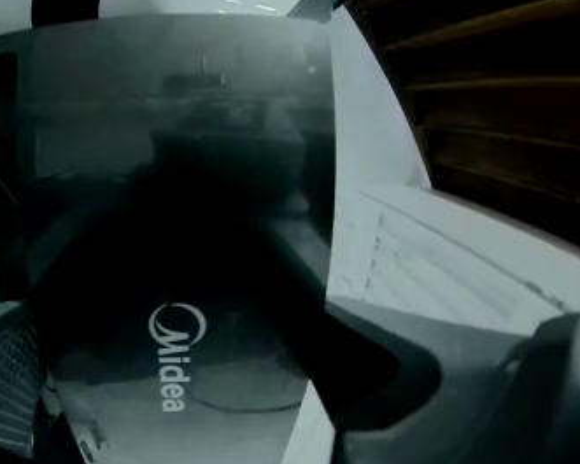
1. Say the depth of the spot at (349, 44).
1.48 m
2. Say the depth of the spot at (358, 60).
1.54 m
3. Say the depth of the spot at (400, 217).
2.32 m
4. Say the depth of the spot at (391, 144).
1.87 m
